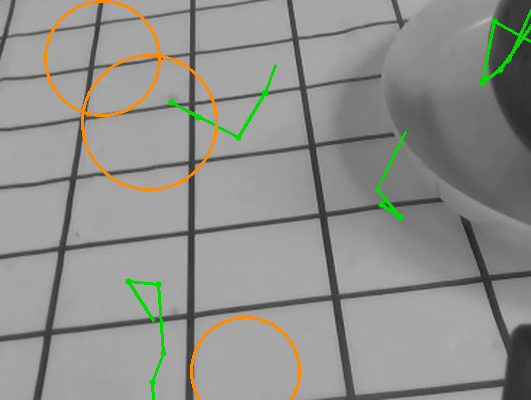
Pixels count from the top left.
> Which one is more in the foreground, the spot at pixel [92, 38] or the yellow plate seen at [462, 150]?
The yellow plate seen at [462, 150].
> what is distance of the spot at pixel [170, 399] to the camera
27.1 cm.
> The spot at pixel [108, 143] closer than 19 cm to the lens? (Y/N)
N.
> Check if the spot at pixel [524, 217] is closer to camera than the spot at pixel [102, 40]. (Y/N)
Y.
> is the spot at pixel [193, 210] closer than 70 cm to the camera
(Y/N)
Y.
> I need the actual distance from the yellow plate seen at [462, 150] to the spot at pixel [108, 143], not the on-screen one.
14.6 cm.
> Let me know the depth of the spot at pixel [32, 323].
30.3 cm.
